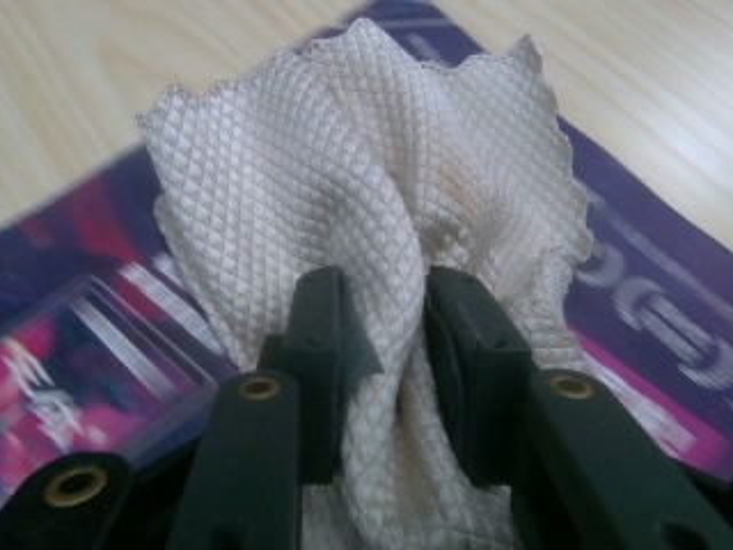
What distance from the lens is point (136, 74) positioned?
0.151 metres

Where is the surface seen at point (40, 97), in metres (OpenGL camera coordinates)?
(-0.099, 0.054, -0.145)

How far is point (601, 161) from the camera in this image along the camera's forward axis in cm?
14.2

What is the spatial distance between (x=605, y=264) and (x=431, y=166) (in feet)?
0.196

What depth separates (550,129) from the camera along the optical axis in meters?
0.118

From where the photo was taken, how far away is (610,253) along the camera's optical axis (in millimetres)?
130

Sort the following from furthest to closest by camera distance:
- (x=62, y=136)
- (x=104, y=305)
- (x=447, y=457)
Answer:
(x=62, y=136) → (x=104, y=305) → (x=447, y=457)

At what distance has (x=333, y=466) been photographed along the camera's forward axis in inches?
2.88

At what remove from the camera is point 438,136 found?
0.324 feet

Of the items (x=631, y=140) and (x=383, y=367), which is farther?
(x=631, y=140)

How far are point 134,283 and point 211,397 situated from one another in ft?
0.111

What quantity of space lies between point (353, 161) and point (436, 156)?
0.72 inches

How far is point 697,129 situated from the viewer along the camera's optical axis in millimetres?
163

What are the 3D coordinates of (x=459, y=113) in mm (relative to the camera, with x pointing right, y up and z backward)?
(21, 37, -116)

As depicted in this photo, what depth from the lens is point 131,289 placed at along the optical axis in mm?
114

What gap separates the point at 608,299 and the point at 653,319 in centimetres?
1.2

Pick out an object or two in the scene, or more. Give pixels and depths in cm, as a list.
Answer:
- cloth (358, 173): 8.8 cm
- magazine cover (1, 344): 10.6 cm

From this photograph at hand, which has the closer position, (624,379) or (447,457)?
(447,457)
